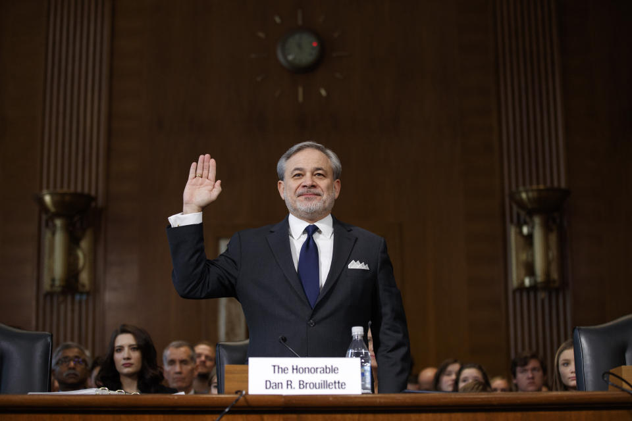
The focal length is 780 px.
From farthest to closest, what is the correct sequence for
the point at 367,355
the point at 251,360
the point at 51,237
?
the point at 51,237 → the point at 367,355 → the point at 251,360

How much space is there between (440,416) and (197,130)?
5.43 metres

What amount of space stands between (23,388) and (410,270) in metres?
4.63

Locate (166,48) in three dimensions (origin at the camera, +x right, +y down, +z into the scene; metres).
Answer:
(-1.36, -1.48, 7.14)

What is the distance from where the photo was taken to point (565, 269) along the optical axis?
6.86 metres

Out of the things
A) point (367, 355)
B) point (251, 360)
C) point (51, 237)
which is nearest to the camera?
point (251, 360)

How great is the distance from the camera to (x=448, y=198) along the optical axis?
6.98m

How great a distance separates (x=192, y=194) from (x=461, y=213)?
4.74 metres

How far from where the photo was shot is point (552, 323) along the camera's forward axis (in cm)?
673

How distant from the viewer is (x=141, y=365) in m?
4.51

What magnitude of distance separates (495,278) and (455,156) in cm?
114

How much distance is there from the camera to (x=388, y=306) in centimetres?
266

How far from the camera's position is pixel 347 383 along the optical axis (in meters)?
1.95

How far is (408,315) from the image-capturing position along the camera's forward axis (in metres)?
6.79

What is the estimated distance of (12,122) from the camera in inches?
276

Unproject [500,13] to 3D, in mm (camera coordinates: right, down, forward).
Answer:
(1695, -1816, 7219)

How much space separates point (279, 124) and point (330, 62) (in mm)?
742

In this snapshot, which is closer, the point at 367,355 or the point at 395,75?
the point at 367,355

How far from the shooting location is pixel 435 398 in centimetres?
190

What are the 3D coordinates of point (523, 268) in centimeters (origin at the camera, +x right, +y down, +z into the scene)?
(178, 50, 675)

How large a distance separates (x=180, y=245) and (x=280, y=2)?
16.9 feet

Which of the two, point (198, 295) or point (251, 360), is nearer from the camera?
point (251, 360)
